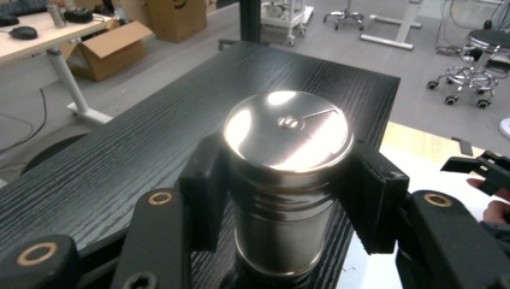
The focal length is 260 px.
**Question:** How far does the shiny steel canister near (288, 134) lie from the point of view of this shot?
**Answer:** The depth is 2.6 in.

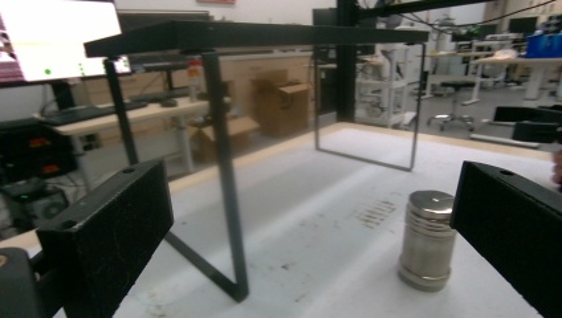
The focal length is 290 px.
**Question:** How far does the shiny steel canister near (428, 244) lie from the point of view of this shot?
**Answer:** The depth is 9.0 in.

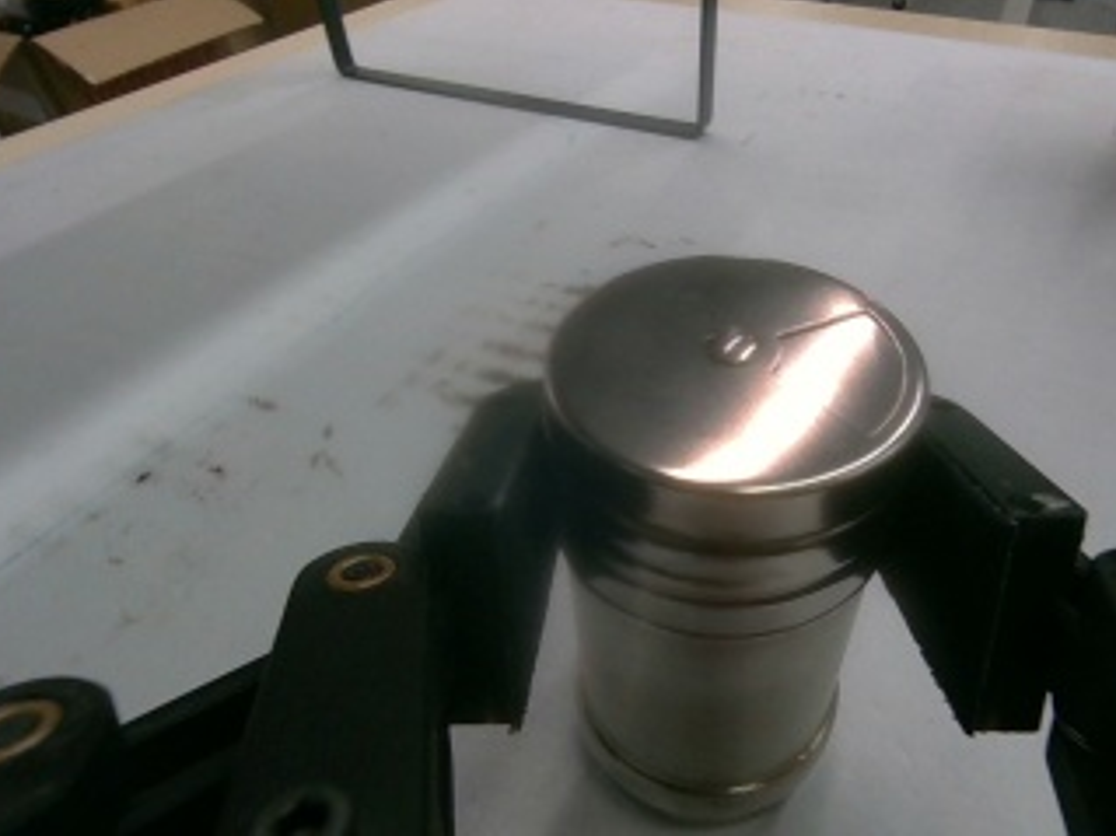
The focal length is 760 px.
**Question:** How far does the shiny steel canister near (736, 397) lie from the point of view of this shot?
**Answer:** The depth is 2.6 in.

